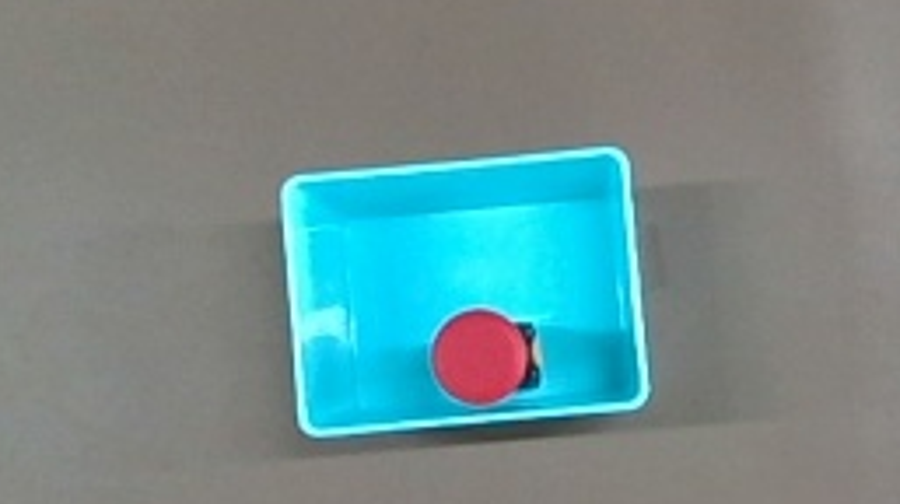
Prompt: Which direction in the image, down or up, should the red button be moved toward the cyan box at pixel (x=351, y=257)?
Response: up

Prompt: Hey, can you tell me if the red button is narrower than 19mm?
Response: nope

